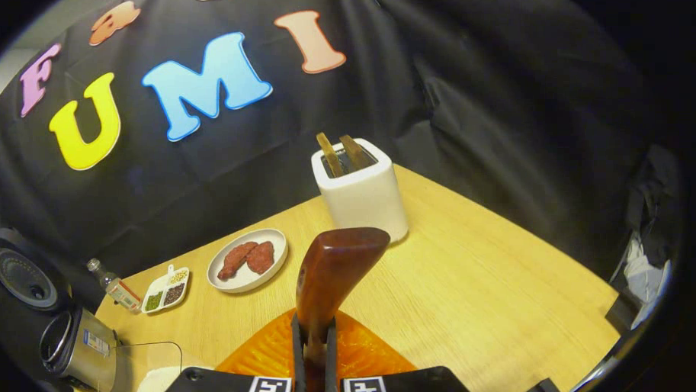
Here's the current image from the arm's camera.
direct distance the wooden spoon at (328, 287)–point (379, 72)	92.3 centimeters
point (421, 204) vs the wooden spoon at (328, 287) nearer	the wooden spoon at (328, 287)
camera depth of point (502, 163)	67.8 centimeters
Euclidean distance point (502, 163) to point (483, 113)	19.2 centimeters
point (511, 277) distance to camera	26.8 centimeters
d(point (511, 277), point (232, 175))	77.9 centimeters
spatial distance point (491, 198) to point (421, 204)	42.1 centimeters
